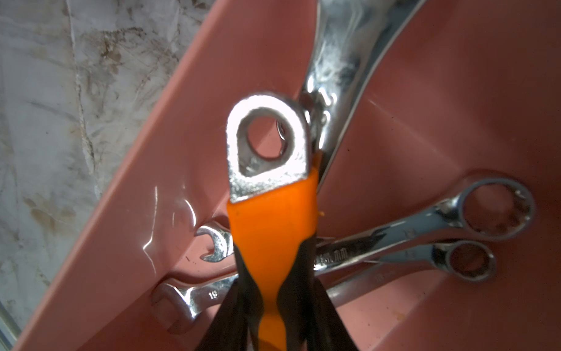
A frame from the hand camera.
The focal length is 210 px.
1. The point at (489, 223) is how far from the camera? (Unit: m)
0.103 m
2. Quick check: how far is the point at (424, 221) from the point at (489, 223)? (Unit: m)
0.030 m
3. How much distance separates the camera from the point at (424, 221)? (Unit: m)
0.106 m
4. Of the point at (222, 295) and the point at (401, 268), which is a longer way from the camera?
the point at (222, 295)
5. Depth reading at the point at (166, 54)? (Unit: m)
0.150 m
